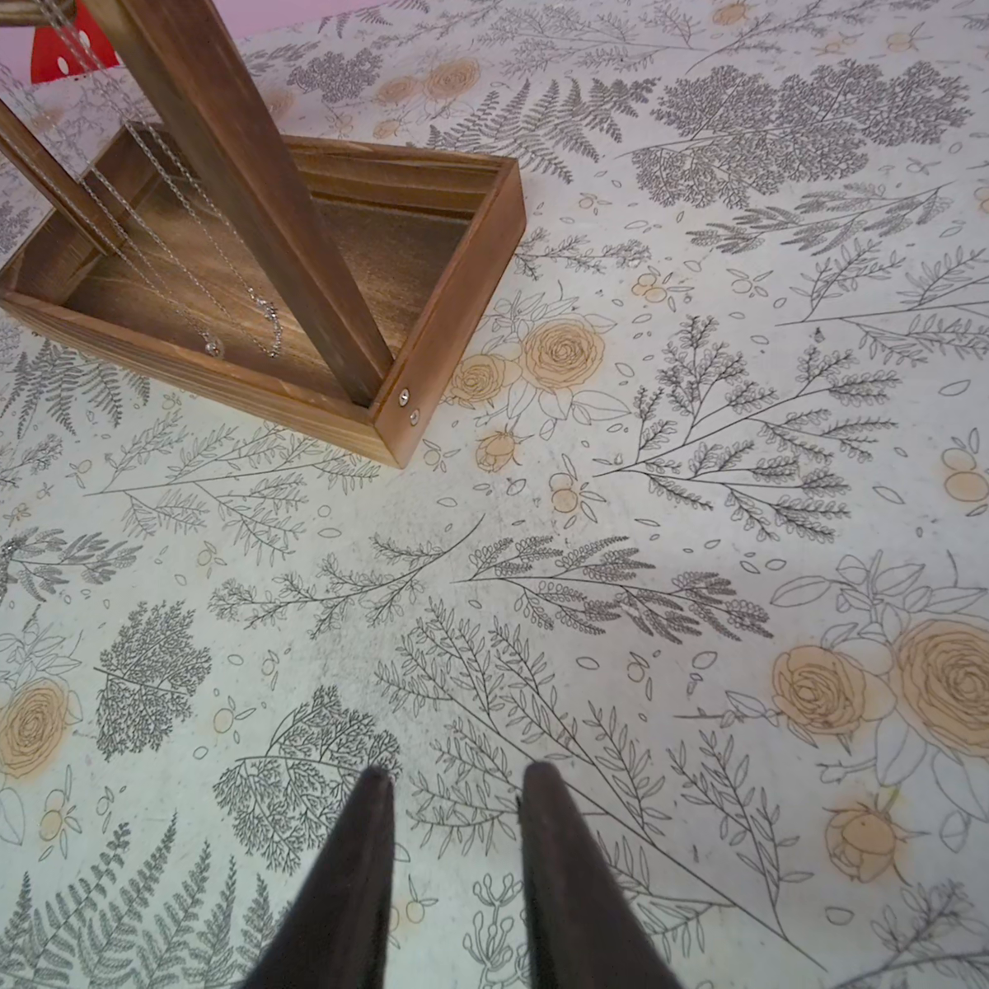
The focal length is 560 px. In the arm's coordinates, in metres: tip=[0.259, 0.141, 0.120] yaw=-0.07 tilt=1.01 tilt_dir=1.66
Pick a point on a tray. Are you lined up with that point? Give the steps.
Tray: at (467, 283)
Spot straight below the gripper: (535, 814)
Gap right in the image: about -0.013 m
Gap up in the image: about 0.205 m
Image right, in the arm's axes = (cos(yaw), sin(yaw)) = (cos(-0.07), sin(-0.07)) = (0.998, -0.070)
Image up, in the arm's axes = (-sin(yaw), cos(yaw)) = (0.070, 0.998)
Move = gap right * image right + gap up * image up = -0.013 * (0.998, -0.070) + 0.205 * (0.070, 0.998) = (0.001, 0.205) m
New position = tip + move = (0.259, 0.141) + (0.001, 0.205) = (0.260, 0.346) m
Length of the move = sqrt(0.001^2 + 0.205^2) = 0.205 m
Lined up (within 0.02 m)? 0.205 >= 0.02, so no
